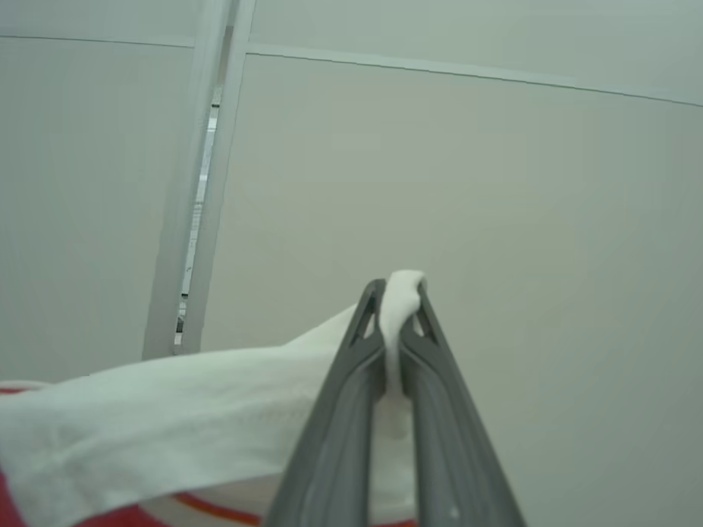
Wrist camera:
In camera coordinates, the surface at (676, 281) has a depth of 589 mm.
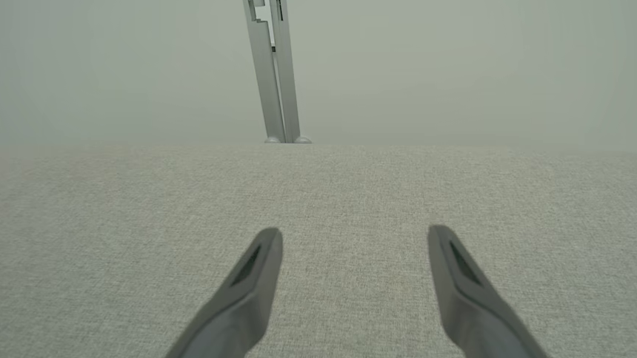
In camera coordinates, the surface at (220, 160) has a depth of 424 mm.
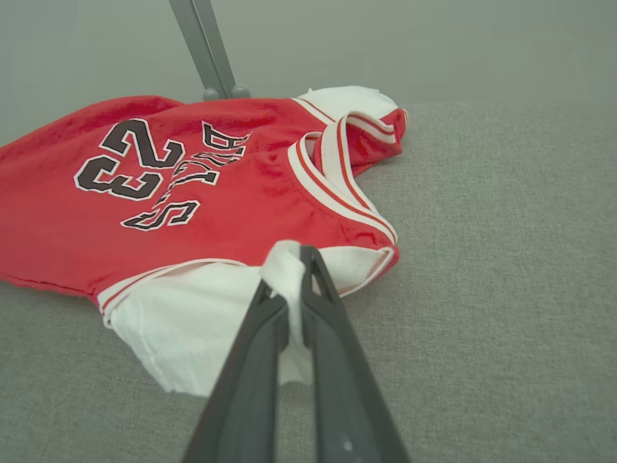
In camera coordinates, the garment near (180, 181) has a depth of 269 mm.
